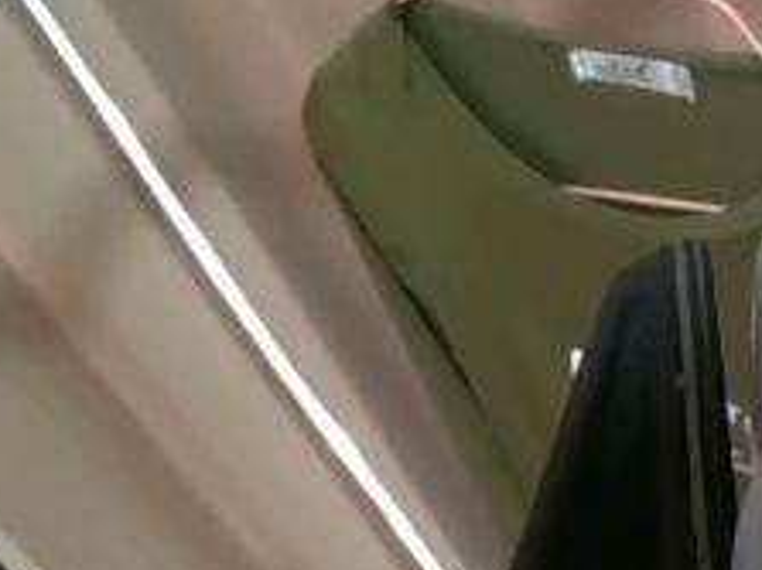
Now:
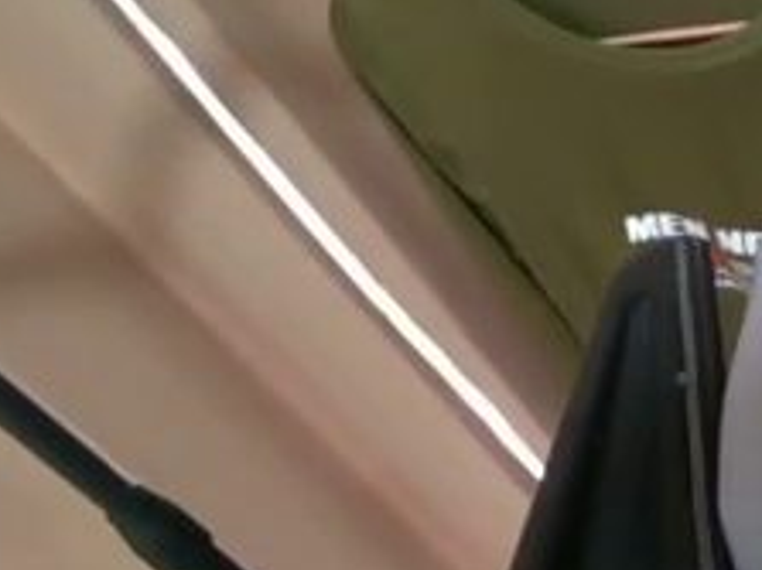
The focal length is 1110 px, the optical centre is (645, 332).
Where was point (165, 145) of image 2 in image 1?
[103, 219]
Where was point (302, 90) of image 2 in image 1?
[255, 182]
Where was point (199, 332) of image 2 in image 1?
[108, 408]
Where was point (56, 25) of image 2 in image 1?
[9, 92]
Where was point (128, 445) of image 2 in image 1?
[12, 515]
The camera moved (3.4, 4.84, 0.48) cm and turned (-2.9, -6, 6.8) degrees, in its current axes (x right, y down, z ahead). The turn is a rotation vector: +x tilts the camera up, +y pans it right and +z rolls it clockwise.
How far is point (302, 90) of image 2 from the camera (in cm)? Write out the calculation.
Match in image 1: (255, 182)
Lens distortion: small
Corrected for the turn = (255, 182) rotated by (2.9, 6, -6.8) degrees = (361, 170)
Parallax in y = 170 - 90 = 80 px
Pixels from centre = 170 - 332 = -162 px
Depth = (focal length * move down - pixels from centre * move ahead) / parallax = (1110 * 4.84 - (-162) * 0.48) / 80 = (5372.4 - (-77.76)) / 80 = 5450.16 / 80 = 68.1 cm
